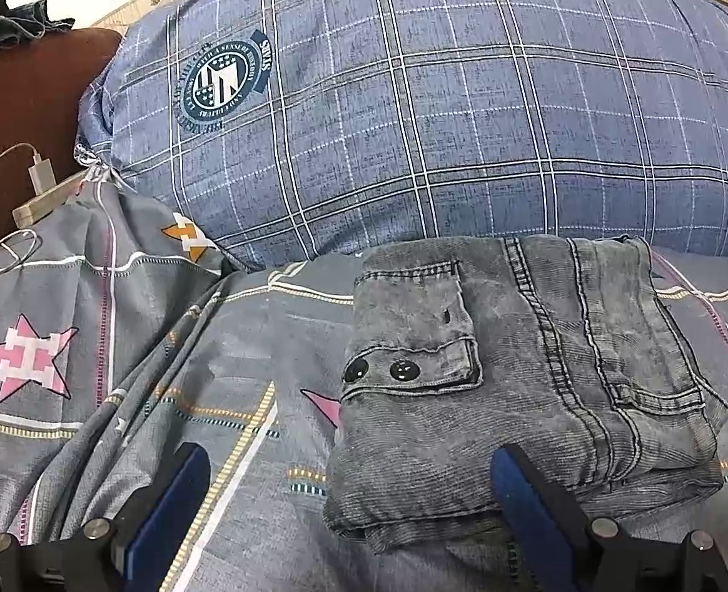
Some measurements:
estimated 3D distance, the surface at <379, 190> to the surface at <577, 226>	0.26 m
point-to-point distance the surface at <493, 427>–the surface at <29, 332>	0.38 m
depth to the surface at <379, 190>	0.45 m
